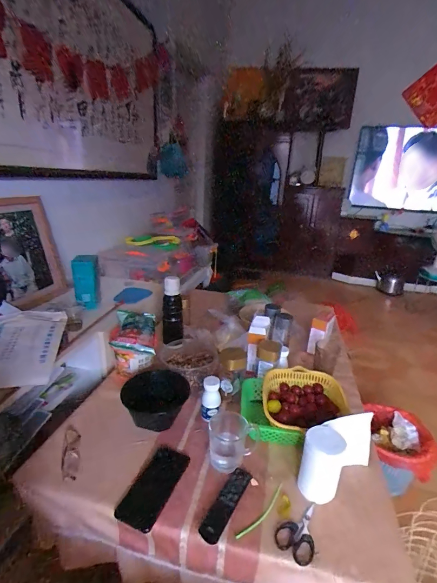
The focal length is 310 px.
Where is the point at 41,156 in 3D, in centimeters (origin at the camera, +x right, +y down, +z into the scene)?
(-61.2, -46.6, 105.6)

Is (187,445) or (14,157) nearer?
(187,445)

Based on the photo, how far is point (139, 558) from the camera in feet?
1.899

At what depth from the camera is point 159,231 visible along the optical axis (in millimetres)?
1954

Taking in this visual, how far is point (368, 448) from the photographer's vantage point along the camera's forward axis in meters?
0.675

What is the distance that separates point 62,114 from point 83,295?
2.211 feet

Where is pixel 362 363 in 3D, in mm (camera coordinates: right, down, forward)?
(891, 444, 1896)

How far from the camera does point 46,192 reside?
1346 millimetres

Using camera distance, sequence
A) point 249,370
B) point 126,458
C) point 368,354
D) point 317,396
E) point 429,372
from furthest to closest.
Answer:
point 368,354 > point 429,372 > point 249,370 > point 317,396 > point 126,458

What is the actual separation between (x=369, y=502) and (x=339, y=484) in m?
0.058

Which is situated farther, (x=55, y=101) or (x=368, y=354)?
(x=368, y=354)

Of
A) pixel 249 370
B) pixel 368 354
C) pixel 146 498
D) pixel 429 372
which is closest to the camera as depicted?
pixel 146 498

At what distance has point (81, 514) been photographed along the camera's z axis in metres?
0.568

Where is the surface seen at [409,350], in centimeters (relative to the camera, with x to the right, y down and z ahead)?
(122.1, 37.8, 195.3)

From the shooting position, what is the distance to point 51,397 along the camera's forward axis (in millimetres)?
881

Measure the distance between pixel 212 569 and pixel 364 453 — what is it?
0.382 m

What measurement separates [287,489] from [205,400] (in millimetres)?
252

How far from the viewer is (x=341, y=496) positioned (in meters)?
0.607

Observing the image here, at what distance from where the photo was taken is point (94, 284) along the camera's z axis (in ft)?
3.446

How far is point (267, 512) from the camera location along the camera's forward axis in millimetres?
562

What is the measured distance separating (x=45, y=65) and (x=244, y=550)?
1.127 m

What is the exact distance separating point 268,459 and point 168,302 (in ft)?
1.845

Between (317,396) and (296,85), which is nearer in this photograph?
(317,396)
